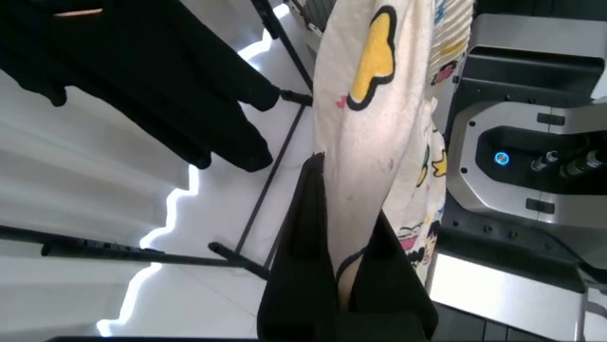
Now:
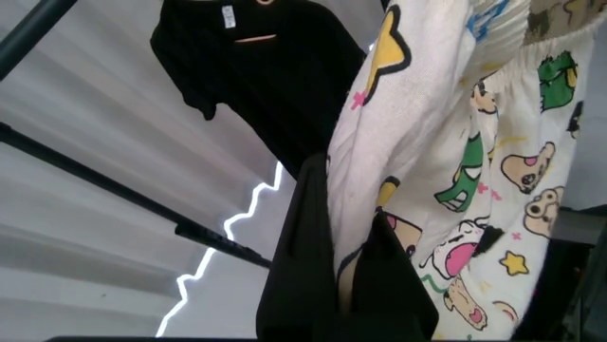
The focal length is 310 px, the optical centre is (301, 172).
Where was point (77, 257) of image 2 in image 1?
out of view
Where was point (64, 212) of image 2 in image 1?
out of view
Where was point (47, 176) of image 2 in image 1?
out of view
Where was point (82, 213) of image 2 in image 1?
out of view
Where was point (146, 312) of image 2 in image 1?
out of view
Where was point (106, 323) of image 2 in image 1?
out of view
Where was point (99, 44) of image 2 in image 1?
out of view
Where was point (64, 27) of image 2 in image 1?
out of view
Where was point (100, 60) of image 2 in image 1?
out of view
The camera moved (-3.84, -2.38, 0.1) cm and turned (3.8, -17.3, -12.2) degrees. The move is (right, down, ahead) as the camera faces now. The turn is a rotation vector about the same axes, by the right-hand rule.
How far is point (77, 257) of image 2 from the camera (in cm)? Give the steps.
In image 1: out of view, so can't triangulate
Depth: about 100.5 cm
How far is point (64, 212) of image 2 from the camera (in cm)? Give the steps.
In image 1: out of view, so can't triangulate
Depth: about 91.8 cm
